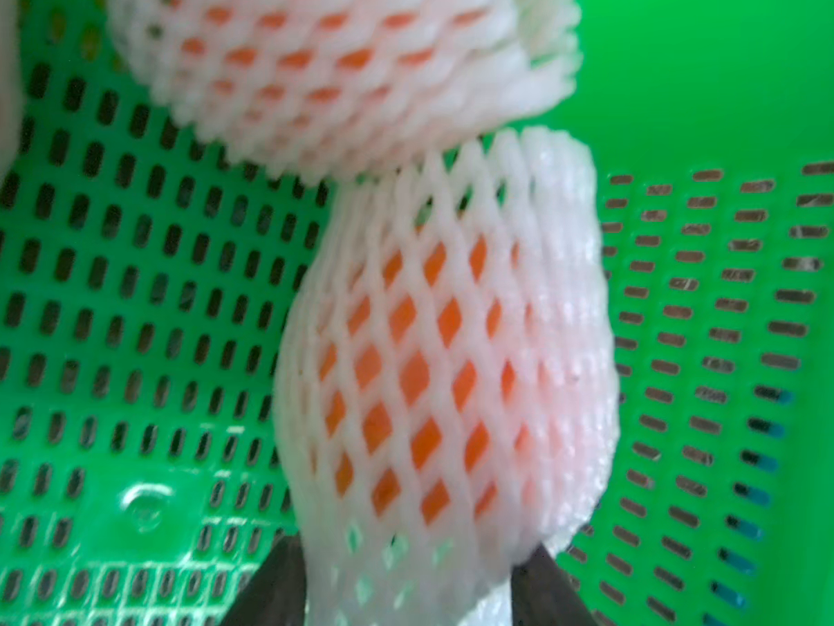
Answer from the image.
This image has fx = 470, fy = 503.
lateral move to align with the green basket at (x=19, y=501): 8.9cm to the left
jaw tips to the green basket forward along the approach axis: 1.3cm
